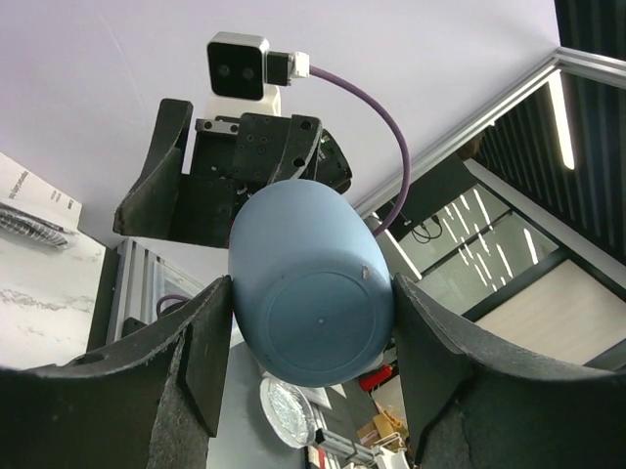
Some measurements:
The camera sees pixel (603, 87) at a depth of 246.8 cm.
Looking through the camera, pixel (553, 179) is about 369.2 cm away.
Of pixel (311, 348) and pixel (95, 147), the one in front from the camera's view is pixel (311, 348).
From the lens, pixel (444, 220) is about 507.4 cm away.
